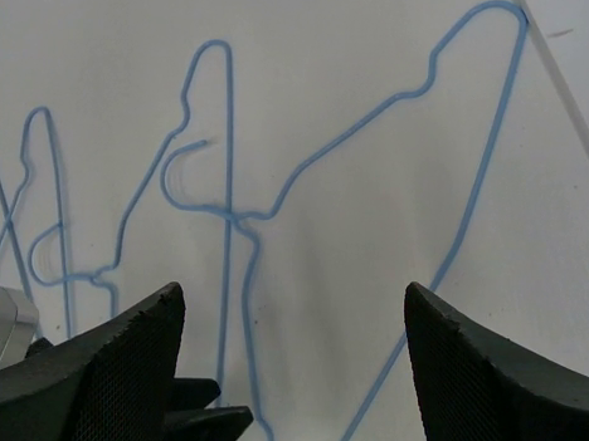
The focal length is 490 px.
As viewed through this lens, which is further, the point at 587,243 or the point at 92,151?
the point at 92,151

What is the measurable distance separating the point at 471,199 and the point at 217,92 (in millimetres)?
217

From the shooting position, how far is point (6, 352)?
206mm

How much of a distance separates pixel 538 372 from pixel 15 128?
560 mm

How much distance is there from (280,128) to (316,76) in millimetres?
46

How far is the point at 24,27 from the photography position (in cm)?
52.6

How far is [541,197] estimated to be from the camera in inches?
11.11

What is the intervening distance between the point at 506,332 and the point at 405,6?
22.1 centimetres

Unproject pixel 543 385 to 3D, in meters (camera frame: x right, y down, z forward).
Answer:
(0.039, 0.026, 0.075)

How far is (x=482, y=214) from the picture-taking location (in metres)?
0.30

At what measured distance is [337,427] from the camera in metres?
0.33

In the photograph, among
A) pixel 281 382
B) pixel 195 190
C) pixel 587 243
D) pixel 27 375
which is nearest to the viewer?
pixel 27 375

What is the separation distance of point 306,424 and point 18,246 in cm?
34.5

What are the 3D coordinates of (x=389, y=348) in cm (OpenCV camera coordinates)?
(6.1, 8.3, 31.5)

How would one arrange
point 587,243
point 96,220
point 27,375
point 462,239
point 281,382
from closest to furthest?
point 27,375 → point 587,243 → point 462,239 → point 281,382 → point 96,220

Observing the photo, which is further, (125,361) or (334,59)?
(334,59)

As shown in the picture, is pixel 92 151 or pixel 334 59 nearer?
pixel 334 59

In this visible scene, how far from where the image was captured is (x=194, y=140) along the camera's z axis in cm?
40.4

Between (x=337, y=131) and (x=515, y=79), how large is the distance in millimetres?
117

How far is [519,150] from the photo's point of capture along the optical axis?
0.29 m

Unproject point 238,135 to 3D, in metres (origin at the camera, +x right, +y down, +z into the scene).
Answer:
(-0.043, -0.066, 0.385)

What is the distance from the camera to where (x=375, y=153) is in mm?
332

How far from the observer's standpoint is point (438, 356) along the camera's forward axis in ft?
0.36
